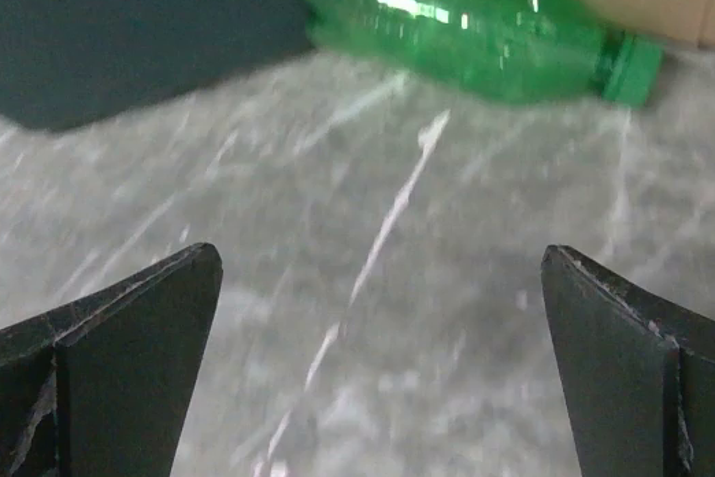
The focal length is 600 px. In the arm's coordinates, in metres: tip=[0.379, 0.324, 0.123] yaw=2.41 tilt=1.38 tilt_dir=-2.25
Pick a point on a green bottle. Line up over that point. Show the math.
Green bottle: pixel (447, 13)
Where the gripper would land: (469, 353)
Offset right in the picture ≈ 0.009 m, after correcting for the viewing angle (in raw pixels, the point is left of the landing spot)
Offset up in the picture ≈ 0.135 m
Picture right, in the arm's axes = (cos(yaw), sin(yaw)) = (cos(2.41), sin(2.41)) = (-0.744, 0.668)
Picture up, in the arm's axes = (-sin(yaw), cos(yaw)) = (-0.668, -0.744)
Move = offset right · picture right + offset up · picture up = 0.009 · (-0.744, 0.668) + 0.135 · (-0.668, -0.744) = (-0.097, -0.094) m
Goal = tip + move = (0.379, 0.324) + (-0.097, -0.094) = (0.282, 0.230) m
Distance to move = √((-0.097)² + (-0.094)²) = 0.135 m
Lined up already (within 0.02 m)? 0.135 ≥ 0.02, so no
